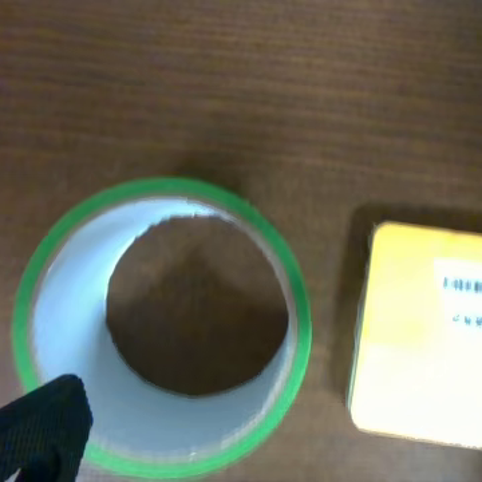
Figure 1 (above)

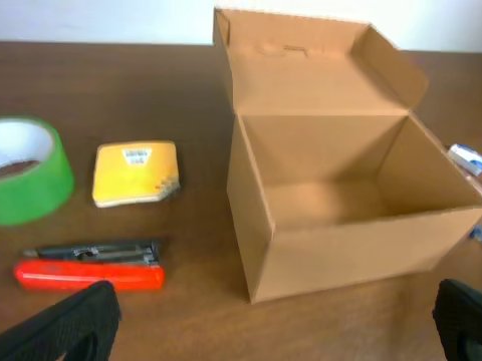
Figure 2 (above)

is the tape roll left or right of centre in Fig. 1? Left
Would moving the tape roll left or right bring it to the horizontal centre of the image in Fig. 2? Right
